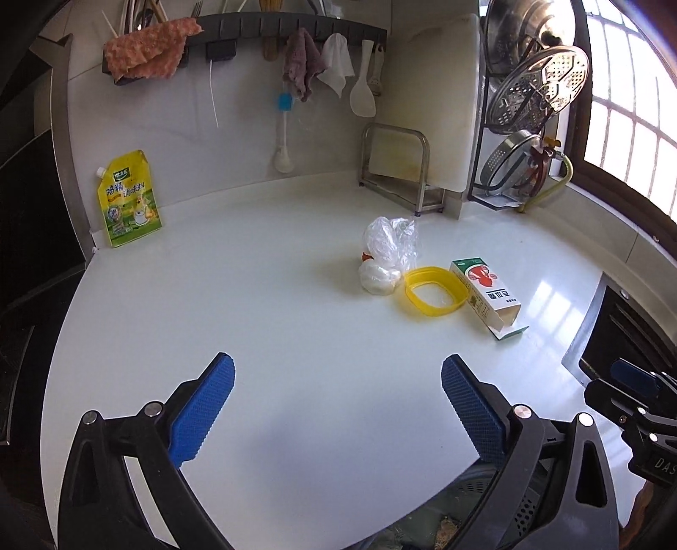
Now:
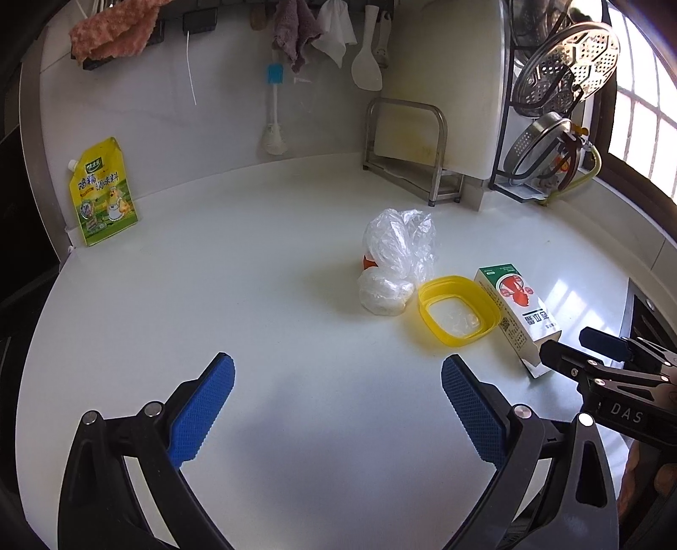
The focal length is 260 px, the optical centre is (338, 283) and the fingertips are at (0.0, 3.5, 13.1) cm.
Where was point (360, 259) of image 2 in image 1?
[360, 255]
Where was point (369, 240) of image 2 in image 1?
[366, 239]
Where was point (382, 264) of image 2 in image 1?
[376, 256]
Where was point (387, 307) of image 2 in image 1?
[381, 288]
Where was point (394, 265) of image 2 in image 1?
[386, 257]
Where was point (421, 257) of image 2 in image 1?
[406, 252]
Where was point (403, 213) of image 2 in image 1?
[393, 220]
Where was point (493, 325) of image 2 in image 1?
[464, 301]
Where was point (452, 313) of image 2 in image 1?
[431, 292]
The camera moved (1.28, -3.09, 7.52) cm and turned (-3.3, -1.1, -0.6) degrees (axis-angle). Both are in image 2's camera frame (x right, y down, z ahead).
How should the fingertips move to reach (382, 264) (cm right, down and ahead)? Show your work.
In image 1: (376, 256)
Lens distortion: small
Corrected for the turn = (376, 256) rotated by (3.3, 1.1, 0.6) degrees = (382, 241)
Disparity in y = 241 - 264 = -23 px
Pixels from centre = 241 - 283 = -42 px
Depth = (focal length * move down - pixels from centre * move ahead) / disparity = (260 * (-3.09) - (-42) * 7.52) / (-23) = (-803.4 - (-315.84)) / (-23) = -487.56 / (-23) = 21.2 cm
Right of the camera = (x - centre x) * depth / focal length = (382 - 338) * 21.2 / 260 = 3.6 cm
Down from the camera = (y - centre y) * depth / focal length = (264 - 283) * 21.2 / 260 = -1.5 cm
Offset = (right, down, depth) - fingertips = (3.6, -1.5, 21.2) - (0.0, 3.5, 13.1) = (3.6, -5.0, 8.1) cm
Is that point where the fingertips would close? no
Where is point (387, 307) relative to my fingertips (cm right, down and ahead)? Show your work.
In image 1: (381, 288)
Lens distortion: small
Corrected for the turn = (381, 288) rotated by (3.3, 1.1, 0.6) degrees = (386, 273)
Disparity in y = 273 - 307 = -34 px
Pixels from centre = 273 - 283 = -10 px
Depth = (focal length * move down - pixels from centre * move ahead) / disparity = (260 * (-3.09) - (-10) * 7.52) / (-34) = (-803.4 - (-75.2)) / (-34) = -728.2 / (-34) = 21.4 cm
Right of the camera = (x - centre x) * depth / focal length = (387 - 338) * 21.4 / 260 = 4.0 cm
Down from the camera = (y - centre y) * depth / focal length = (307 - 283) * 21.4 / 260 = 2.0 cm
Offset = (right, down, depth) - fingertips = (4.0, 2.0, 21.4) - (0.0, 3.5, 13.1) = (4.0, -1.5, 8.3) cm
Is that point where the fingertips would close? no
